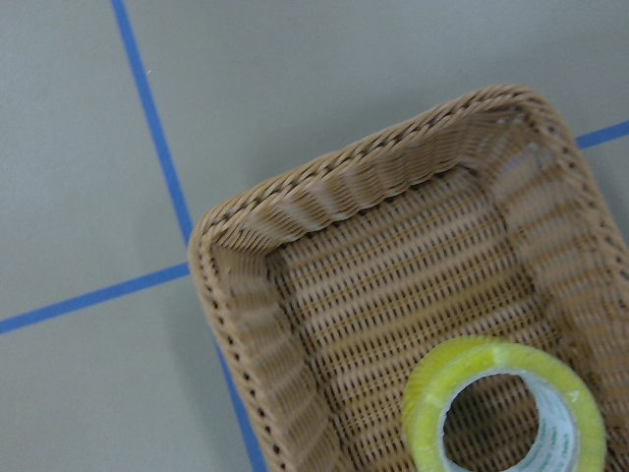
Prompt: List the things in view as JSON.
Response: ["woven basket", "roll of tape", "blue lines", "pale grey surface"]

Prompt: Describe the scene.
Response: A tan woven basket sits on a pale grey surface marked with crossing blue lines. Inside the basket is a roll of clear, yellowish tape. The basket is partly cut off by the edges of the photo.

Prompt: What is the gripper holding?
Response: Nothing visible; no gripper is in view.

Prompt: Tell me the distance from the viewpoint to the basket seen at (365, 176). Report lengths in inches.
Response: 11.7 inches

